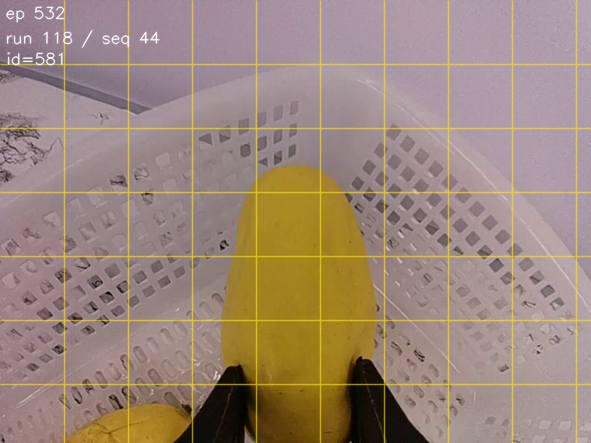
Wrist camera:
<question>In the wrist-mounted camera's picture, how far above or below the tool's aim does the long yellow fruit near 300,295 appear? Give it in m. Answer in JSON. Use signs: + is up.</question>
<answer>{"up_m": 0.030}</answer>
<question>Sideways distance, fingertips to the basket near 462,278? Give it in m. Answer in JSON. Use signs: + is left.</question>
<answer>{"left_m": -0.103}</answer>
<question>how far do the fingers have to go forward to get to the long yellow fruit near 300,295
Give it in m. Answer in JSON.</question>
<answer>{"estimate_m": 0.007}</answer>
